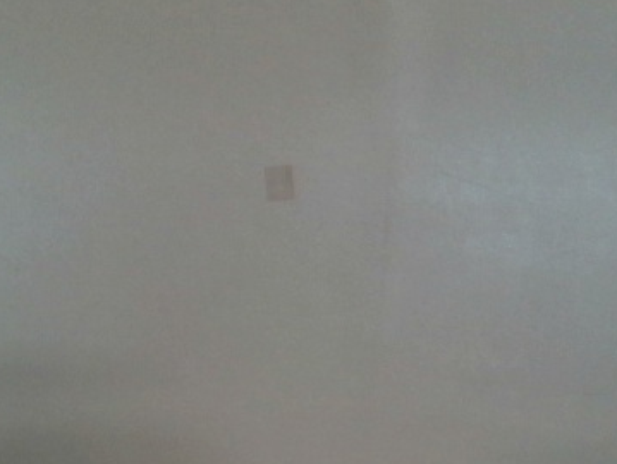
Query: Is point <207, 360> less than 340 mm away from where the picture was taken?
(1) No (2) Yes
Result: (1) No
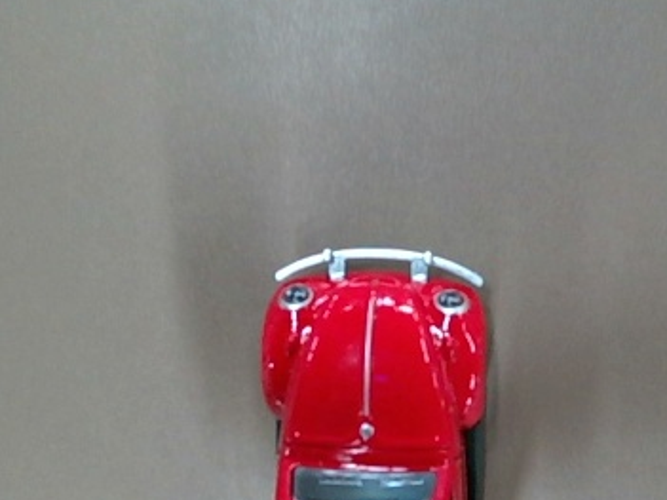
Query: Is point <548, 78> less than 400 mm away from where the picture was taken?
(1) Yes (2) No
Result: (1) Yes
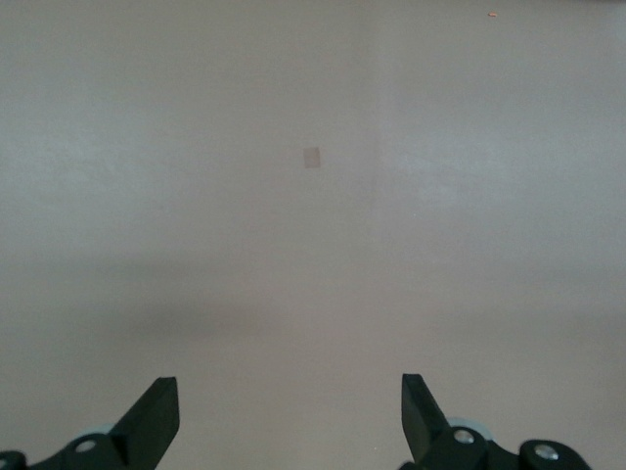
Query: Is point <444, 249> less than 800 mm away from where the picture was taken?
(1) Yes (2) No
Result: (1) Yes
